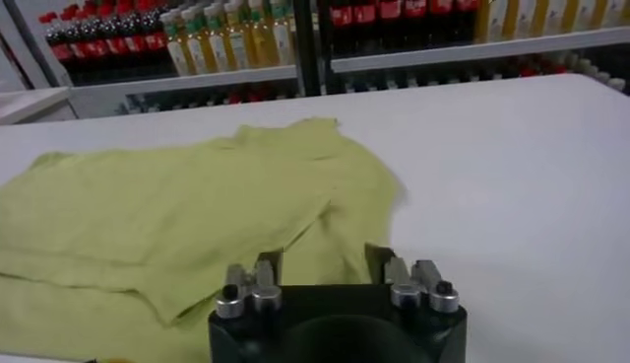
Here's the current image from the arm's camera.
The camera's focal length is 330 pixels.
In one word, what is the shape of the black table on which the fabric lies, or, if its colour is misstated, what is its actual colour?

White

Depth to the point at <272, 193>, please.

35.4 cm

From where this photo was taken, how far away is the shirt @ <176, 217>?

34.3 cm

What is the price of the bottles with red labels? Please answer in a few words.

The photo cannot show that.

Tell me the distance between the camera and the point at <71, 302>.

26.7 cm

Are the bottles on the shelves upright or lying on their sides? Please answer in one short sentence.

The bottles on the shelves are standing upright.

How far into the scene is the point at <40, 278>, counting from the camera?

29.4 cm

